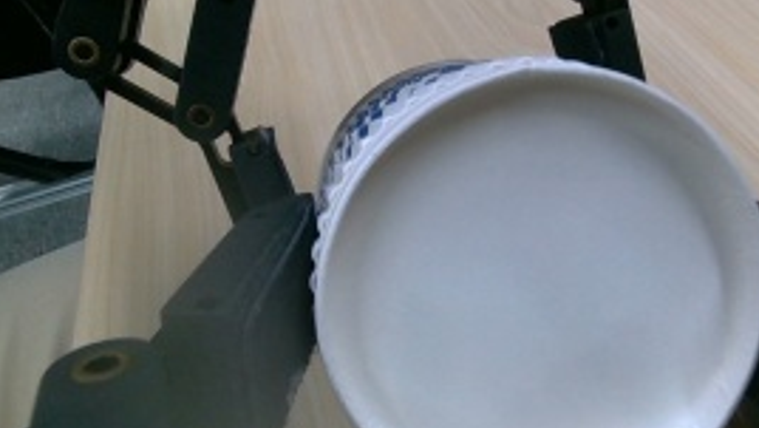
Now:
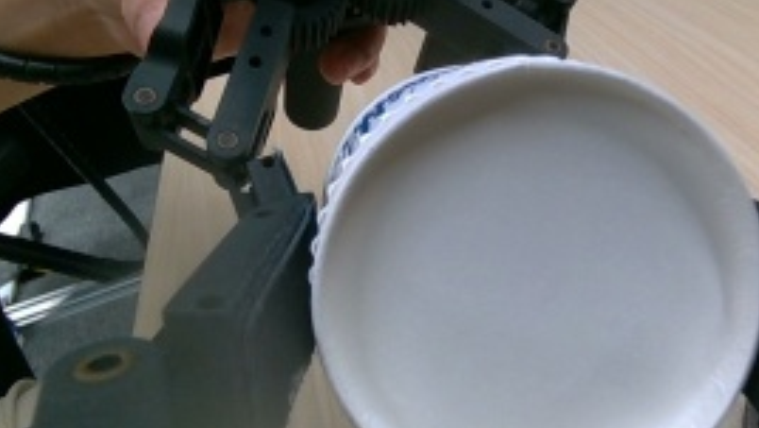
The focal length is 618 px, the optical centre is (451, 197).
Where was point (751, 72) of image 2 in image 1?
out of view
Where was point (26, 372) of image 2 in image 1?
out of view
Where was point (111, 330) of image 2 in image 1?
[56, 234]
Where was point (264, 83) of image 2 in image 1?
moved
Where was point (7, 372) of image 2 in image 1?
out of view
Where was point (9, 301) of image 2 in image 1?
out of view
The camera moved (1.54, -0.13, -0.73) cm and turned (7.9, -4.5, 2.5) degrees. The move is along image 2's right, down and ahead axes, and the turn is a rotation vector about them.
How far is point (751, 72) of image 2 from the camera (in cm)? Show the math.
Same point in image 1: out of view, so can't triangulate
Depth ≈ 37.4 cm
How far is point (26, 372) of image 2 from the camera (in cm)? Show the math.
Same point in image 1: out of view, so can't triangulate
Depth ≈ 47.3 cm
